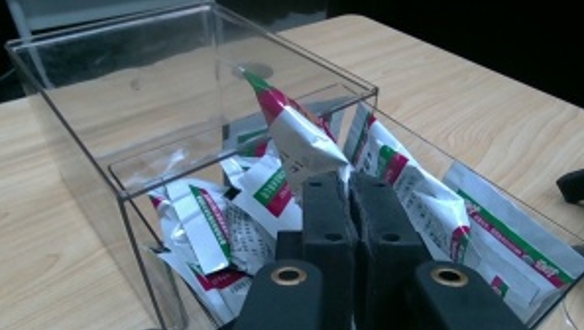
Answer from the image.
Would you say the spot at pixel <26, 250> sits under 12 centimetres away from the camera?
nope

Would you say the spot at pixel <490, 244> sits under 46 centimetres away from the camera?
yep

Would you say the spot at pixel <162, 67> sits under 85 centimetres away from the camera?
yep

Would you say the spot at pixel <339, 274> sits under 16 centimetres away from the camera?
yep

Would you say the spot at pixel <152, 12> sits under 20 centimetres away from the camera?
nope

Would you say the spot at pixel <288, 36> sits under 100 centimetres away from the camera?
yep

